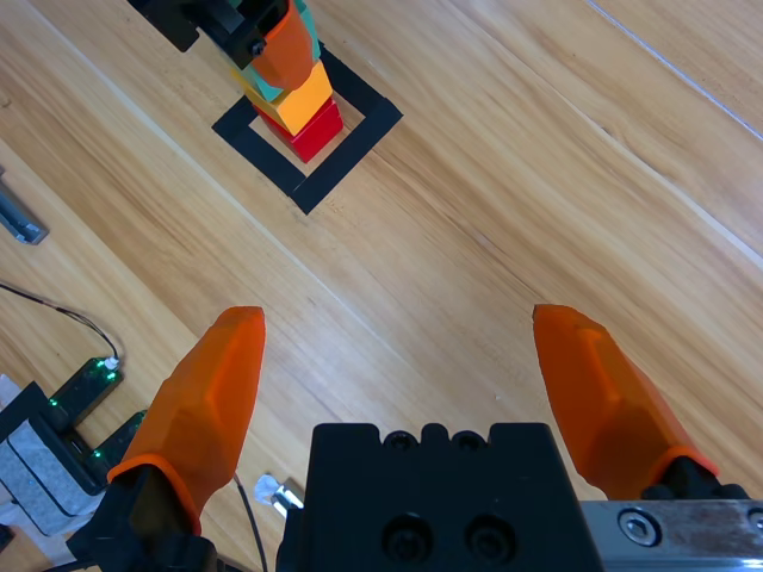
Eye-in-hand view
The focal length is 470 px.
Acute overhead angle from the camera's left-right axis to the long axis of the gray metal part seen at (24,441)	42 deg
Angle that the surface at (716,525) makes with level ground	52 deg
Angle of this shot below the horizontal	83 deg
